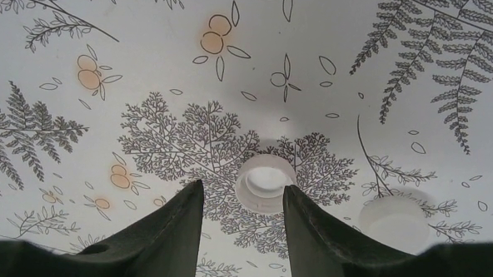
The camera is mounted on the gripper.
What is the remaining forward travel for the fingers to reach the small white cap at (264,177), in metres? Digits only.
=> 0.015
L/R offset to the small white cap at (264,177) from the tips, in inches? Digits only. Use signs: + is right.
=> +0.4
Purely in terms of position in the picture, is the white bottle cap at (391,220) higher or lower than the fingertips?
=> Lower.
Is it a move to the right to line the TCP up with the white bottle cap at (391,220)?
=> Yes.
